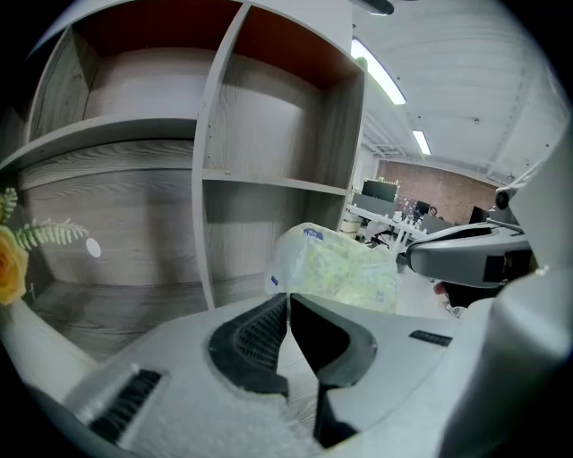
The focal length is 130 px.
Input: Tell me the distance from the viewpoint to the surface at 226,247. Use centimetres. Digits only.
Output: 31.3
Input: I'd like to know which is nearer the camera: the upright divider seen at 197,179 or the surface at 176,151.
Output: upright divider seen at 197,179
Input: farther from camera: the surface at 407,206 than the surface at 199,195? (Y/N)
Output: Y
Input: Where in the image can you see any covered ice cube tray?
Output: not in this picture
